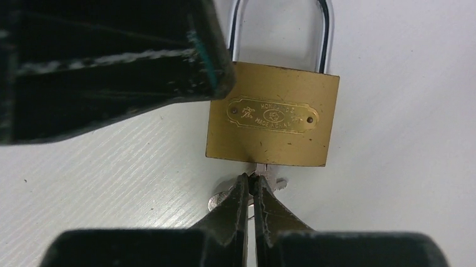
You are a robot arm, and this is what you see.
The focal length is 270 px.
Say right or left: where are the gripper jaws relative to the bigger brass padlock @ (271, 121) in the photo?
left
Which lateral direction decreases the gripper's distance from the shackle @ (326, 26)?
right
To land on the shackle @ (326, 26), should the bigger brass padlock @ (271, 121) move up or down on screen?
up
